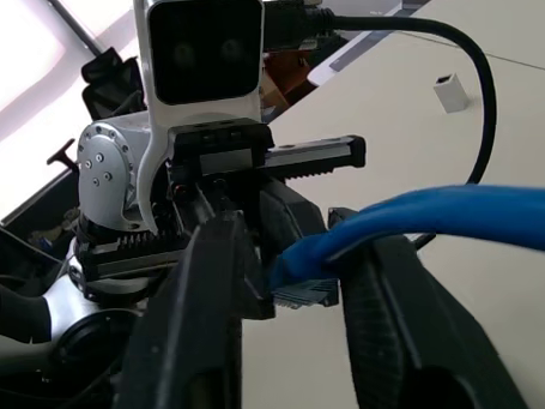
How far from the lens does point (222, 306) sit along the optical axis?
68mm

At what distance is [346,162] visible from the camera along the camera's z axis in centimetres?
19.4

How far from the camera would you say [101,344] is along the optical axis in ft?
1.090

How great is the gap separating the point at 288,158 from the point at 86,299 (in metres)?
0.227

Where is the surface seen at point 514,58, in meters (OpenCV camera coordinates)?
(0.241, -0.146, 0.481)

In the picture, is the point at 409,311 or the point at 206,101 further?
the point at 206,101

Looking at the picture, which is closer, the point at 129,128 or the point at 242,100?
the point at 242,100

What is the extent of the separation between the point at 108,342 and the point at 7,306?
7.5 cm

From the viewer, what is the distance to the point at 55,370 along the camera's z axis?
0.336 metres

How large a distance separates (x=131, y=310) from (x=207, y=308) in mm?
294

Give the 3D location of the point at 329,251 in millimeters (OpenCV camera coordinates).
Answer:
(10, 8, 80)

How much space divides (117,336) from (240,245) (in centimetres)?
28.4

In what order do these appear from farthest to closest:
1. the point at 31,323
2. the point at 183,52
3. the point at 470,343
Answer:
the point at 31,323 > the point at 183,52 > the point at 470,343

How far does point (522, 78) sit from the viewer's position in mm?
451

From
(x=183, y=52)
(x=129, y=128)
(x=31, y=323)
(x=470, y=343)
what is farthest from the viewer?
(x=31, y=323)

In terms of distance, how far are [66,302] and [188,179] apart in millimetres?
231

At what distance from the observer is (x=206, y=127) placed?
17.2 cm

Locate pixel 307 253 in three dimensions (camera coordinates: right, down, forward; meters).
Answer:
(0.006, 0.009, 0.085)

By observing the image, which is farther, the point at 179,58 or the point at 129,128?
the point at 129,128

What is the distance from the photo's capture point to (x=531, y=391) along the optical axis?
25.8 cm

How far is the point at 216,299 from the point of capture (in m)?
0.069

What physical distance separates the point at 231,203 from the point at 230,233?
0.082 meters

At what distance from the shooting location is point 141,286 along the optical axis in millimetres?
337
